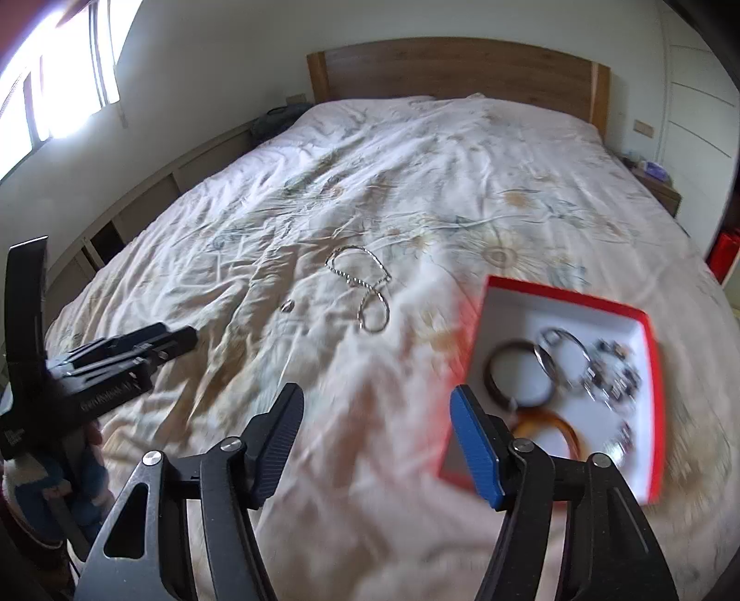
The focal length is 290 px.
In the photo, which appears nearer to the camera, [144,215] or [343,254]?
[343,254]

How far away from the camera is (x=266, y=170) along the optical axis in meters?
0.76

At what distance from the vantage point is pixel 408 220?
0.43m

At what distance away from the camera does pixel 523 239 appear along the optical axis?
36.6cm

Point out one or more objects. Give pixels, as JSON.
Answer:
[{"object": "red box", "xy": [645, 324]}]

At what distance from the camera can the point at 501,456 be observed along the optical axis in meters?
0.07

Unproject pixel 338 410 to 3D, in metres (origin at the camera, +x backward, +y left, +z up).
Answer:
(-0.242, 0.034, -0.085)

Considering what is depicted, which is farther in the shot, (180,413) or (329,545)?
(180,413)

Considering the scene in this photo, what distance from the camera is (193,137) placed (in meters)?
1.16

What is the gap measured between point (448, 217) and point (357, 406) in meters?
0.33

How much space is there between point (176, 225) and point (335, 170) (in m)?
0.44

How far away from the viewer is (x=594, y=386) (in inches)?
8.44

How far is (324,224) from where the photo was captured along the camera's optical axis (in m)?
0.41

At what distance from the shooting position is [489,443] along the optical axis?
7.8cm

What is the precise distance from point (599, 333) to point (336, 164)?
70.6 centimetres

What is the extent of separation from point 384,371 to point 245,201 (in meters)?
0.57

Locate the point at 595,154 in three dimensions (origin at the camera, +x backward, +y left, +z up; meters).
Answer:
(-0.734, -0.851, 0.628)
